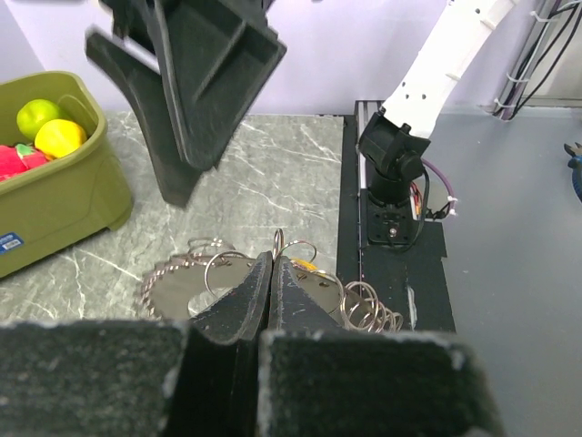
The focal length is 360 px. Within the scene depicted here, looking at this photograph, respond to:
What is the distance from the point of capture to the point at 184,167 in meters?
0.199

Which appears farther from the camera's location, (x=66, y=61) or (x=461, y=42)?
(x=66, y=61)

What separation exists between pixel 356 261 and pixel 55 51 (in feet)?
2.583

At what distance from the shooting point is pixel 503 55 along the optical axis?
2.202 ft

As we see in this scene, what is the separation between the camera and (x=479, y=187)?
59.9 centimetres

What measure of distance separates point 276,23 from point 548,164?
0.561m

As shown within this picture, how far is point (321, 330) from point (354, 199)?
0.539 meters

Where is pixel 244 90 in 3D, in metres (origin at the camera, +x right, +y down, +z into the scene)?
(-0.023, -0.066, 0.179)

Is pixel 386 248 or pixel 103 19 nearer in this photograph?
pixel 386 248

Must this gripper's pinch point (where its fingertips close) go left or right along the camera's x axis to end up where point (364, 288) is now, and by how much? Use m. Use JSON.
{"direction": "right", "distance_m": 0.107}

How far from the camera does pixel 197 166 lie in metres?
0.164

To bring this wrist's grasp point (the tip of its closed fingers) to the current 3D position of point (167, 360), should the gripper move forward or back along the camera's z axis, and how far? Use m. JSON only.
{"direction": "back", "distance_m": 0.116}

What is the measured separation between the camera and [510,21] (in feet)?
2.054

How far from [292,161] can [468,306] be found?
38.1 centimetres

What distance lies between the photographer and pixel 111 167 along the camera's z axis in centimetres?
52.0

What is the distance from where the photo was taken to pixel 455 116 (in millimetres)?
729

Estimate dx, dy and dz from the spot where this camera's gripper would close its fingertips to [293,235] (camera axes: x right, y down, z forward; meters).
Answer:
(0.011, 0.005, 0.407)

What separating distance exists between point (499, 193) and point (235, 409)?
2.106 ft

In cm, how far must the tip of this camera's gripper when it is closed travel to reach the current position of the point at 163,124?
10.7

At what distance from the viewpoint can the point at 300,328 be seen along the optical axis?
77 millimetres

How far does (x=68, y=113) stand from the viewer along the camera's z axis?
0.620 metres

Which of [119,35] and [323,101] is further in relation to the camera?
[323,101]

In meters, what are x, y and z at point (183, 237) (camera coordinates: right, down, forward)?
(-0.169, 0.026, 0.565)

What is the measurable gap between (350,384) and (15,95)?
75.3cm

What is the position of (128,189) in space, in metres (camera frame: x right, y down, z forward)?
(-0.267, -0.051, 0.587)

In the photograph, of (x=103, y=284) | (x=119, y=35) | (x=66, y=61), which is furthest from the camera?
(x=66, y=61)

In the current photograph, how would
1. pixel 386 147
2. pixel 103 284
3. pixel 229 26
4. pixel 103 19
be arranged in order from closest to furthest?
1. pixel 229 26
2. pixel 386 147
3. pixel 103 284
4. pixel 103 19
